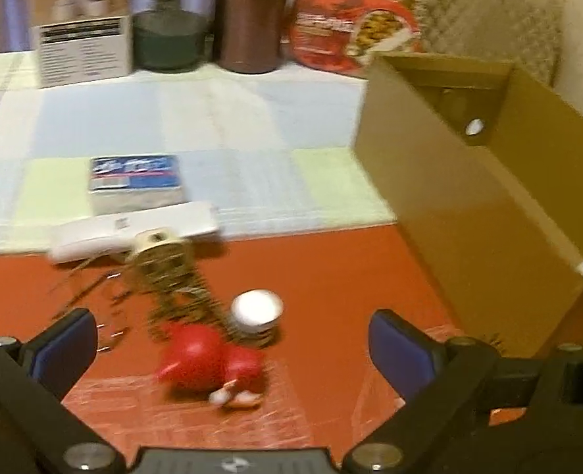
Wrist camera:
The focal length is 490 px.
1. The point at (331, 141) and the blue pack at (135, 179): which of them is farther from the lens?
It would be the point at (331, 141).
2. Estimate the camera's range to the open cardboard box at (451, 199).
15.2 in or so.
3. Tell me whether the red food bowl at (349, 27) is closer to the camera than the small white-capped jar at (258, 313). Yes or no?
no
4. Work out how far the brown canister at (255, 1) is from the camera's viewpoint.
Roughly 24.4 in from the viewpoint.
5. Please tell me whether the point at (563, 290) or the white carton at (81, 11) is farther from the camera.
The white carton at (81, 11) is deeper.
